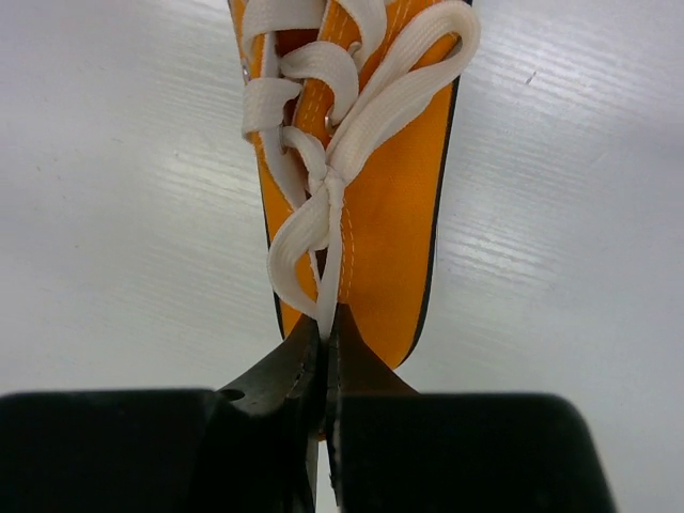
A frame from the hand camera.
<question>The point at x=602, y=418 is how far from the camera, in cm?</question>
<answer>22.0 cm</answer>
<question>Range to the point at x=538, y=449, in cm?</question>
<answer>3.1 cm</answer>
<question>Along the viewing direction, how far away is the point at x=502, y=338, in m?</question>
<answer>0.207 m</answer>
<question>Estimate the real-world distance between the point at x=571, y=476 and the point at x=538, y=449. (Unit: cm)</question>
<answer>0.3 cm</answer>
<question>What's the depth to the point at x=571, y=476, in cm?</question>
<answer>3.0 cm</answer>
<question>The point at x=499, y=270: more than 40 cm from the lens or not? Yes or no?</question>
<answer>no</answer>
